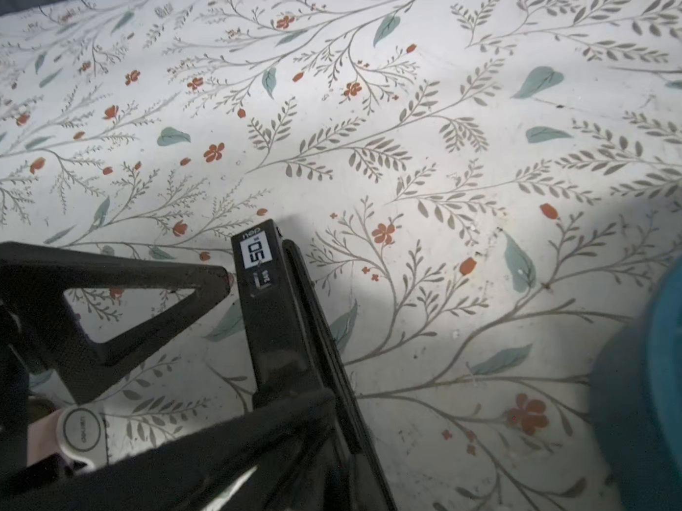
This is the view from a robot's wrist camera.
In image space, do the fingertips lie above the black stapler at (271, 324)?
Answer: no
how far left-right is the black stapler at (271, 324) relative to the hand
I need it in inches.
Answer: left 1.0 in
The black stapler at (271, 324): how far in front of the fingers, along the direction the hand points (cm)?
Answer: 5.2 cm
